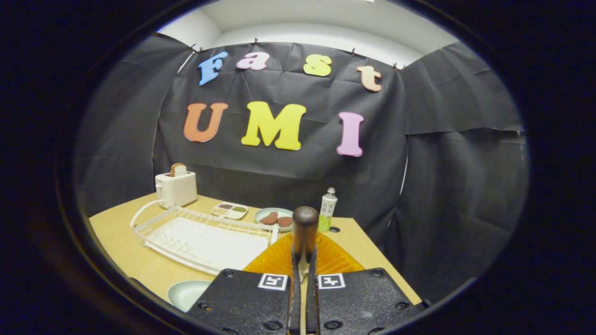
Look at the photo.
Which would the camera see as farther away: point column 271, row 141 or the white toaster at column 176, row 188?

point column 271, row 141

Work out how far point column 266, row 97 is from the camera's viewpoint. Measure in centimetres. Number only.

83.6

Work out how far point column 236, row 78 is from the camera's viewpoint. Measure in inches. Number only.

31.4

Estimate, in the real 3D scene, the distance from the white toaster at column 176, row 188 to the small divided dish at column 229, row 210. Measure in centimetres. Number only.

27.9

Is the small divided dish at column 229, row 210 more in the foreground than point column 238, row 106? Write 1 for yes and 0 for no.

1

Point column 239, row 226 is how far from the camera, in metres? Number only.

0.506

